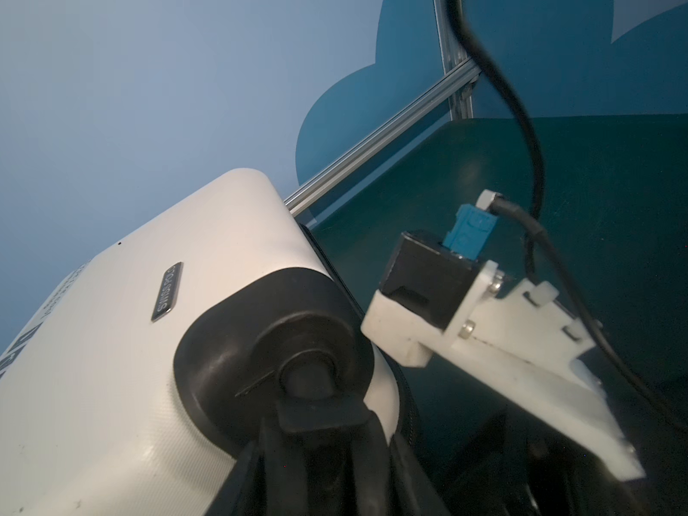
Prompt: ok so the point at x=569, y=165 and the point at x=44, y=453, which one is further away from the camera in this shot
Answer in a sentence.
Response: Of the point at x=569, y=165 and the point at x=44, y=453, the one with the larger depth is the point at x=569, y=165.

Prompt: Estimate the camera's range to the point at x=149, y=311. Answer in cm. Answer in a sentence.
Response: The distance from the camera to the point at x=149, y=311 is 14.4cm.

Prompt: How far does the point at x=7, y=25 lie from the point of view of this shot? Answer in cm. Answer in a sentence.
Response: The point at x=7, y=25 has a depth from the camera of 31.4cm.

